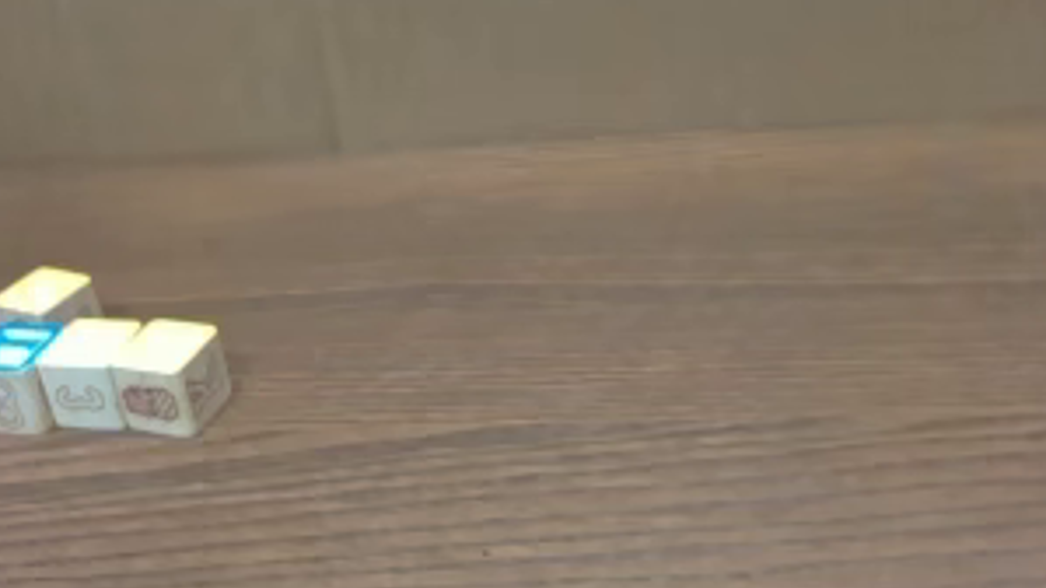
(1) Estimate the width of the pale yellow block @ (169, 365): is it above 20 mm? (yes/no)
Solution: yes
(2) which way should the pale yellow block @ (169, 365) move sideways to be horizontally centered in the image? one word please.
Solution: right
